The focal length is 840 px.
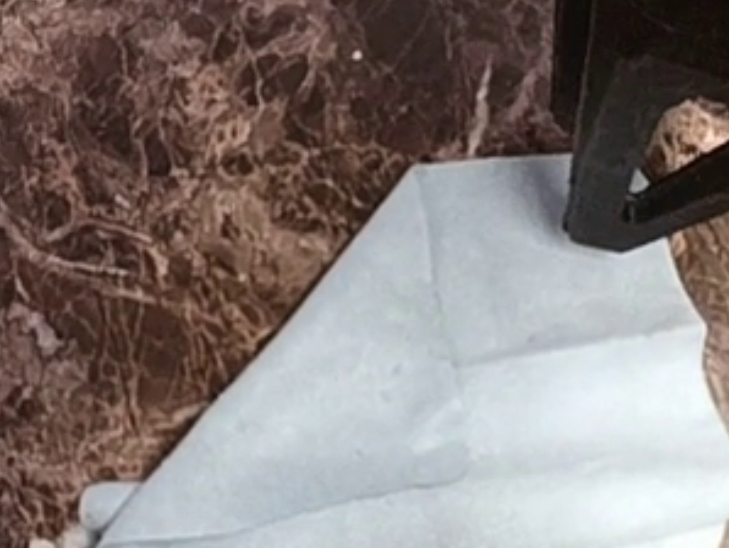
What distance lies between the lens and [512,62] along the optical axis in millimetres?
207

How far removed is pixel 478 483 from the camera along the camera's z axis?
0.546 feet

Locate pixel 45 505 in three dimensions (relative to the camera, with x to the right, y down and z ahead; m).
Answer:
(-0.067, 0.048, 0.163)

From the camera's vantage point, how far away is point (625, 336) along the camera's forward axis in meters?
0.18

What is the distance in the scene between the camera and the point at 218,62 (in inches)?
8.07

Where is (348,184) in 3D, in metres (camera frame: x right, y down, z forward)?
(-0.004, -0.020, 0.192)

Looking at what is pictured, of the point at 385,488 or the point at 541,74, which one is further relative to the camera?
the point at 541,74

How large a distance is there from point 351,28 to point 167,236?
0.07m

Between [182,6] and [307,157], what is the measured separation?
58 mm

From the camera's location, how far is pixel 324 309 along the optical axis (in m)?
0.18

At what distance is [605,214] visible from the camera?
0.16m

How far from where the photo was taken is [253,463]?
0.16 metres

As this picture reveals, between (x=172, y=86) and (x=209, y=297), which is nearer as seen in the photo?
(x=209, y=297)

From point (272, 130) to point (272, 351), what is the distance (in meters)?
0.06

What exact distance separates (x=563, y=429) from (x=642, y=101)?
0.08 m

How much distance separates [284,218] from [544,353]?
0.07 m

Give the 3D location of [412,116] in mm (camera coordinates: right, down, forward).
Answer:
(11, -38, 200)

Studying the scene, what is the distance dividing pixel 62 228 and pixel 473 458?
10.6 centimetres

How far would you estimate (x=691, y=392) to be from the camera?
0.17m

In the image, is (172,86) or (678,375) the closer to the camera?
(678,375)

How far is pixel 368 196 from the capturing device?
7.54 inches
